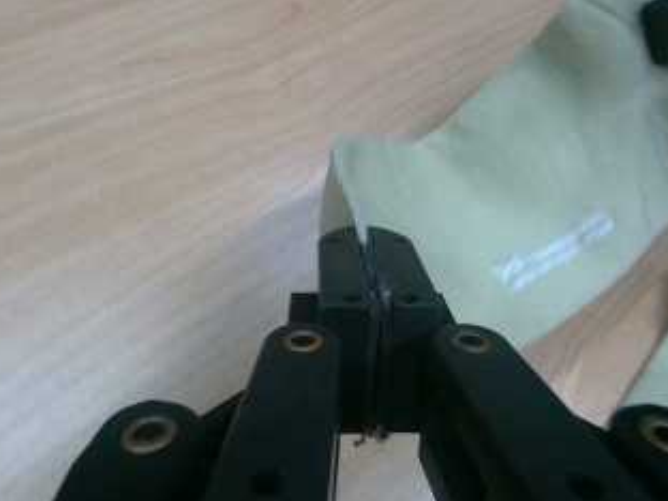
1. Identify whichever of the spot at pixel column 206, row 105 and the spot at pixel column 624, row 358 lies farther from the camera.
The spot at pixel column 206, row 105 sits farther back.
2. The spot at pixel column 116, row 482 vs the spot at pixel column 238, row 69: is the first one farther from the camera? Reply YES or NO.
NO
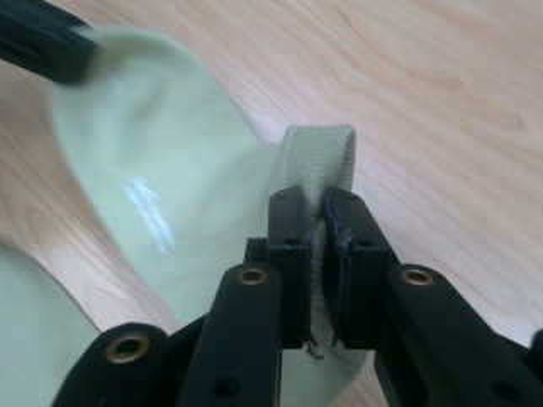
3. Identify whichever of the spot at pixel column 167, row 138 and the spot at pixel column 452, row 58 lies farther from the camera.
The spot at pixel column 452, row 58 sits farther back.
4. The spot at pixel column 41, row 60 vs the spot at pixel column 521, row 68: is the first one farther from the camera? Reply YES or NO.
NO
